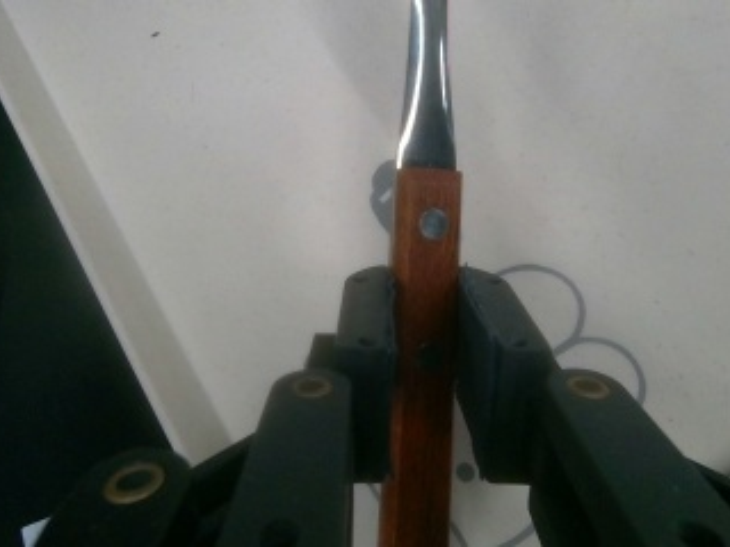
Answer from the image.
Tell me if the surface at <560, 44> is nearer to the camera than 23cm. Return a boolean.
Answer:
True
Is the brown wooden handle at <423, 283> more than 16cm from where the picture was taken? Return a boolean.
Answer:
False
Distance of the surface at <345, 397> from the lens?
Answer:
Estimated at 6.7cm.
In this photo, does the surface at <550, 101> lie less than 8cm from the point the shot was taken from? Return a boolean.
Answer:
False
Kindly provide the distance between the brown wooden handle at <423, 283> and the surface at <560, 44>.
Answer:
The distance is about 8.9cm.
